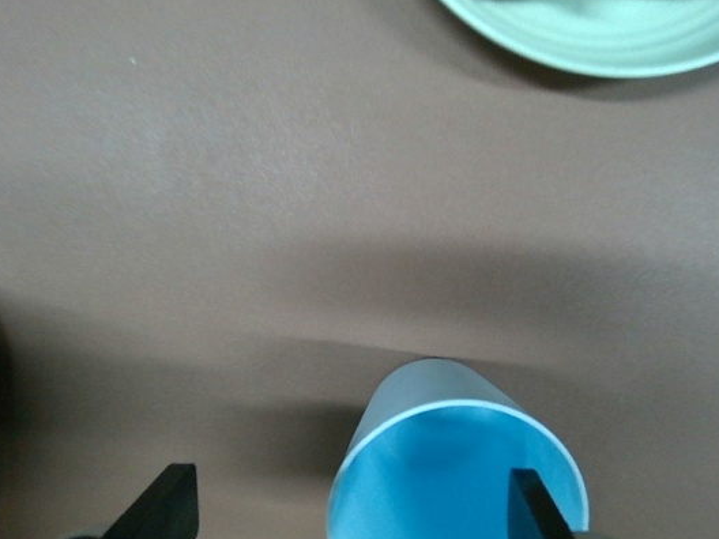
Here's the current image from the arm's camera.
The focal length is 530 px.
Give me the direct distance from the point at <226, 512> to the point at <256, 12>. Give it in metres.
0.215 m
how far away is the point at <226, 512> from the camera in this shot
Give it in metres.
0.239 m
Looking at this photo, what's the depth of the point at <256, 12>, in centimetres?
21.6 cm
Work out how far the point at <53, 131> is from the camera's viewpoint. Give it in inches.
8.8 in
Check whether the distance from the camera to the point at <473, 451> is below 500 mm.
yes
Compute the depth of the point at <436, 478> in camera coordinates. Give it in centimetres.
22.5 cm
